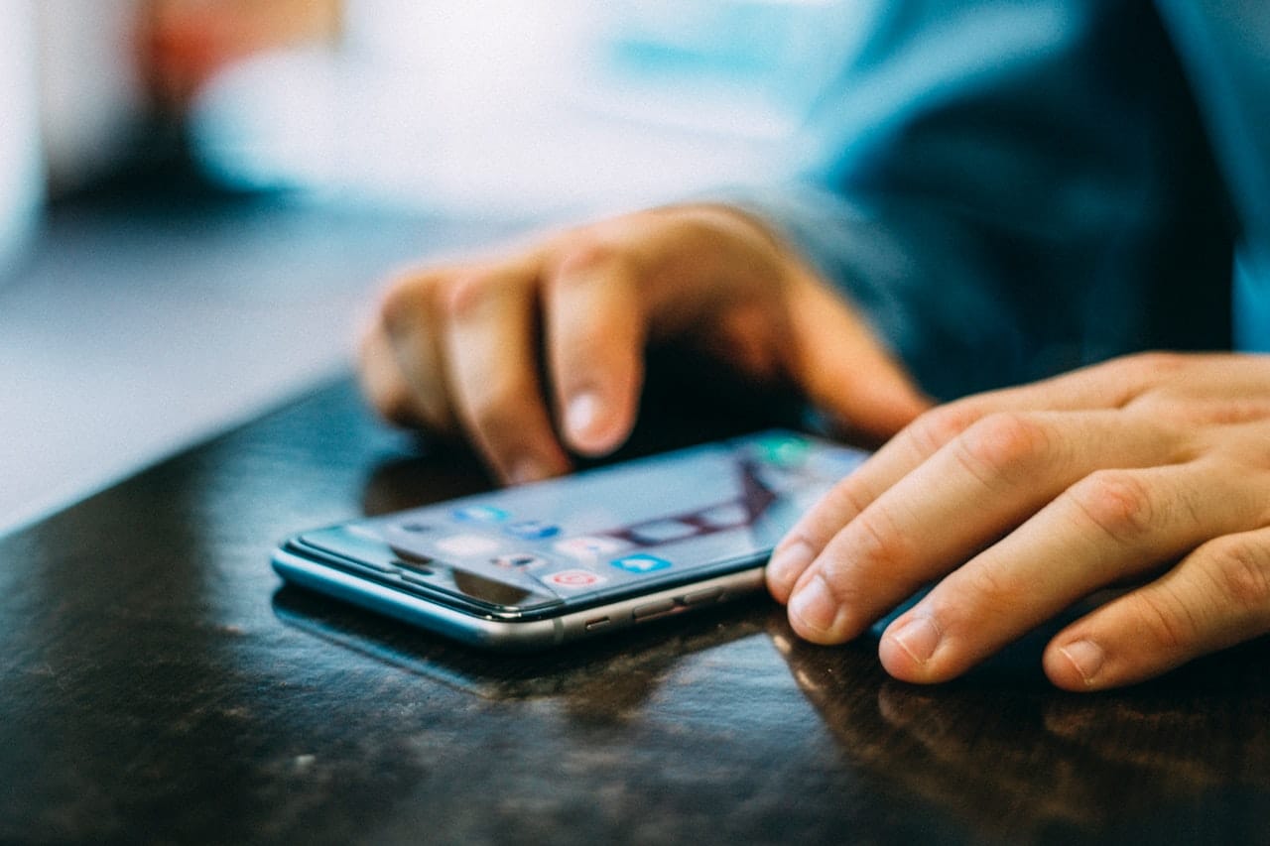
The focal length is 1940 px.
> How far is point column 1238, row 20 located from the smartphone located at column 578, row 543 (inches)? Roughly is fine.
About 11 inches.
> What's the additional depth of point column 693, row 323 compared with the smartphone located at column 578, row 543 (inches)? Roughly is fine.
About 7 inches.
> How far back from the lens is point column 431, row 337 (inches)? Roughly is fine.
About 22 inches.
